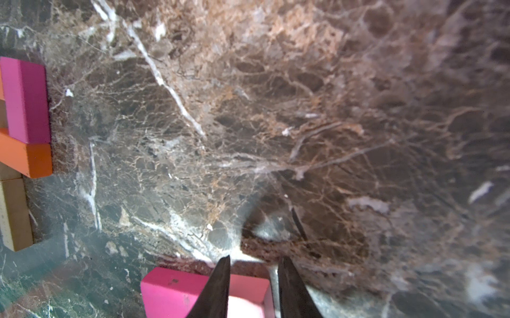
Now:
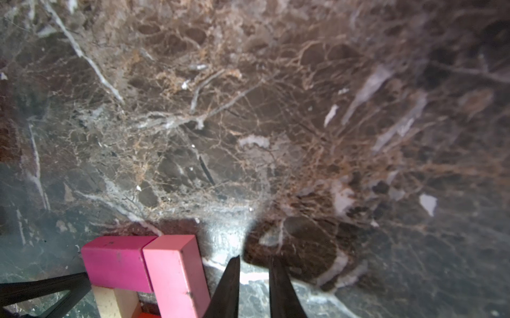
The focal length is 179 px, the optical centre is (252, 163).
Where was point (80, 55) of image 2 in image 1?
[160, 83]
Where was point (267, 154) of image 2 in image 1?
[383, 220]
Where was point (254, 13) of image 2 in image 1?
[392, 67]
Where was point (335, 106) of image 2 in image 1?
[489, 183]
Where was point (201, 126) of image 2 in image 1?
[300, 177]
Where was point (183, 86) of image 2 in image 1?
[284, 132]
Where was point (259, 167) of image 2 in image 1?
[370, 232]
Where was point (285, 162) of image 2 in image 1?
[406, 233]
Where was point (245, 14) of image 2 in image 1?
[379, 67]
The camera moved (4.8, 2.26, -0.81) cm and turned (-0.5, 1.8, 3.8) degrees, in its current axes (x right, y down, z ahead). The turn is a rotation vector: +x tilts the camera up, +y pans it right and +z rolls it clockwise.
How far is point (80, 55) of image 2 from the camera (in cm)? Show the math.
Same point in image 1: (160, 83)
Lens distortion: small, but non-square pixels can throw off triangulation
Estimated depth ≈ 11.3 cm
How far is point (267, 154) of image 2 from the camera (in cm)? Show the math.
Same point in image 1: (383, 220)
Lens distortion: small
With the camera's turn undone = (383, 220) rotated by (0.5, -1.8, -3.8) degrees = (378, 209)
Parallax in x = 378 - 267 = 111 px
Pixels from centre = 378 - 252 = 126 px
Depth = (focal length × move right - pixels from centre × move ahead) / parallax = (179 × 4.8 - 126 × (-0.81)) / 111 = (859.2 - (-102.06)) / 111 = 961.26 / 111 = 8.7 cm
